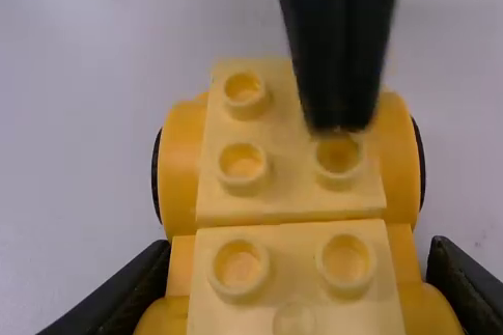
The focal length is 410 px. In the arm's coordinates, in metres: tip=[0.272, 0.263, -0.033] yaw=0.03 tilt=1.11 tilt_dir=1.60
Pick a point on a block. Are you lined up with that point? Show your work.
Block: at (290, 289)
Spot straight below the gripper: (300, 262)
Error right in the picture: about -0.001 m
Error up in the picture: about -0.014 m
Picture right, in the arm's axes = (cos(yaw), sin(yaw)) = (cos(0.03), sin(0.03)) = (1.000, 0.030)
Picture up, in the arm's axes = (-sin(yaw), cos(yaw)) = (-0.030, 1.000)
Move = error right * picture right + error up * picture up = -0.001 * (1.000, 0.030) + (-0.014) * (-0.030, 1.000) = (-0.001, -0.014) m
New position = tip + move = (0.272, 0.263) + (-0.001, -0.014) = (0.271, 0.249) m
Distance to move = sqrt((-0.001)^2 + (-0.014)^2) = 0.014 m
Lined up (within 0.02 m)? 0.014 < 0.02, so yes
